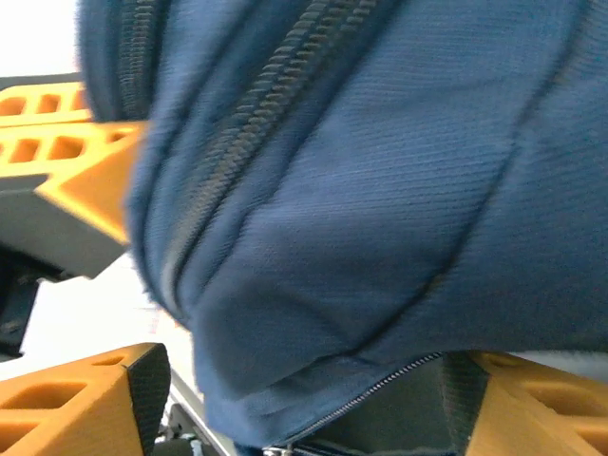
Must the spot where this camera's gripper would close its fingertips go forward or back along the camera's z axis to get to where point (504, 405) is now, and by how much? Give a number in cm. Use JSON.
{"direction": "back", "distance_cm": 2.7}

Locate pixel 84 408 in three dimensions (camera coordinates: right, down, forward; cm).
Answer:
(-3.8, 3.1, 6.2)

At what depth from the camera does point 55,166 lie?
0.289 ft

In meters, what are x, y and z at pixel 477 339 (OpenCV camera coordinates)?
(0.032, 0.021, 0.068)

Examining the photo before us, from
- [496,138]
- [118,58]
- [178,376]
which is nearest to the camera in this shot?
[496,138]

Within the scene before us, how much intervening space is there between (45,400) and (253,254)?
0.164 ft

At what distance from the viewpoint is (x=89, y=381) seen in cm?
7.1

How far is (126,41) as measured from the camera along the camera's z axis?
0.072 metres

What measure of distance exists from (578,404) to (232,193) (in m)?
0.076

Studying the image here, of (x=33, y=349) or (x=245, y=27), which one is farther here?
(x=33, y=349)

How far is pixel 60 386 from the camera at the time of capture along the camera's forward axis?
2.83 inches

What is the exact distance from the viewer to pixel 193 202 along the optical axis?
7.7 centimetres

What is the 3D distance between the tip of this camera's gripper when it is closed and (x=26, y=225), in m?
0.081

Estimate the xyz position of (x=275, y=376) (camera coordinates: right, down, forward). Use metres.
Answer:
(-0.007, 0.036, 0.088)

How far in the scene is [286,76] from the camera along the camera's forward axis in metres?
0.062

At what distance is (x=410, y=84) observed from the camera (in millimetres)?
59

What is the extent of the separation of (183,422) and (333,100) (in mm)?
559

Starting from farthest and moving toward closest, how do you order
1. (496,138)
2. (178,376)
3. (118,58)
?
(178,376)
(118,58)
(496,138)

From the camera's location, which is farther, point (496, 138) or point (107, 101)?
point (107, 101)

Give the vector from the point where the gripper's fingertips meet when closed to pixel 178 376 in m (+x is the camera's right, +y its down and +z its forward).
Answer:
(-0.196, 0.194, 0.472)

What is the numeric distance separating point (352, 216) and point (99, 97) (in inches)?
2.61

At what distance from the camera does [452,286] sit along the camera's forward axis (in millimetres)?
62

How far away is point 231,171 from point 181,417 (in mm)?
549

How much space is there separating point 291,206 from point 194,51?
0.032m

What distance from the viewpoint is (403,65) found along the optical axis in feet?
0.194

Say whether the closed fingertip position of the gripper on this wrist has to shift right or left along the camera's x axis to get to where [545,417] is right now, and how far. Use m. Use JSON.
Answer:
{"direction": "right", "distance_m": 0.038}

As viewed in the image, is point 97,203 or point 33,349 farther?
point 33,349
